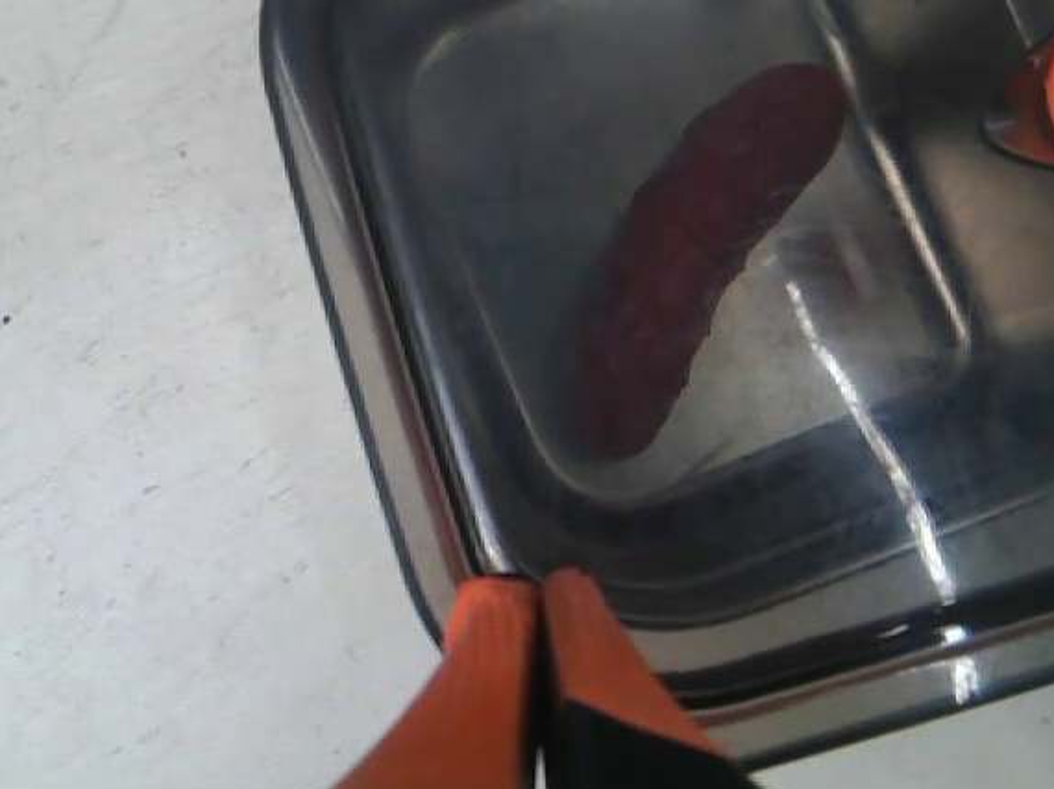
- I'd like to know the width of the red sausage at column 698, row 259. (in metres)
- ~0.028 m
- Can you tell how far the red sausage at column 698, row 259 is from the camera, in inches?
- ~7.6 in
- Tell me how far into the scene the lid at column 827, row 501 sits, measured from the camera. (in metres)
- ~0.204 m
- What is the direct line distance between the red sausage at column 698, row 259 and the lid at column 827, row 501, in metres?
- ~0.062 m
